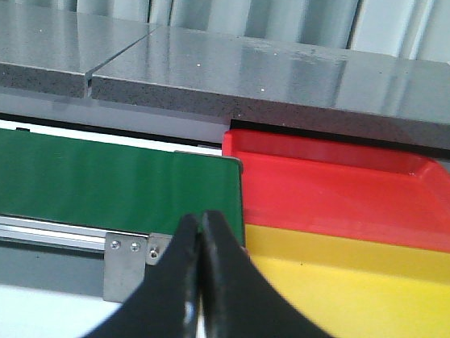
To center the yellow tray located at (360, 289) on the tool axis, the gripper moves 15 cm to the right and 20 cm down.
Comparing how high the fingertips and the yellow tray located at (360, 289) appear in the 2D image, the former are higher.
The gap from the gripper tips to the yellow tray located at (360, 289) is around 32 cm.
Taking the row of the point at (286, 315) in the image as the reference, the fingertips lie above it.
